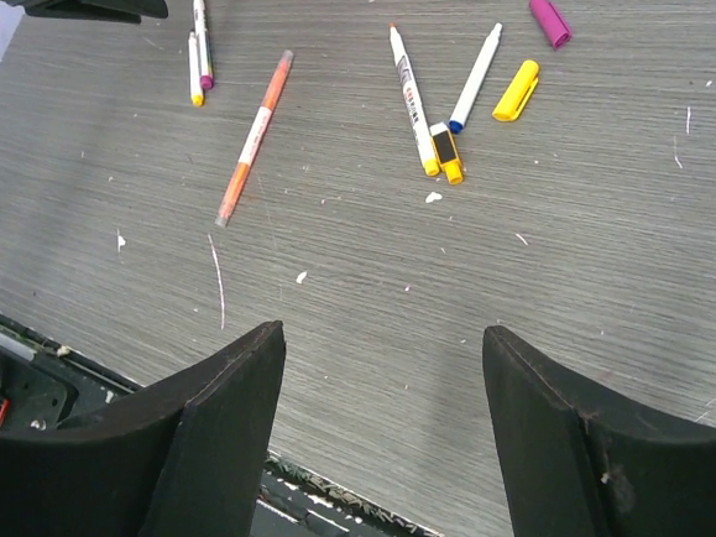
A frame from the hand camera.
Operator: If someone behind the camera can't find the magenta cap at pixel (548, 16), should I say check to the left or right of the yellow plastic cap at pixel (433, 166)?
Robot: right
Operator: If a robot that mixes up left and right were told to grab the one on the right in this view, which of the magenta cap at pixel (548, 16) or the yellow plastic cap at pixel (433, 166) would it grab?
Robot: the yellow plastic cap
Operator: Cropping in from just one edge, from which edge, bottom or top, would the yellow plastic cap at pixel (433, 166) survive longer than the magenta cap at pixel (548, 16)?
Robot: top
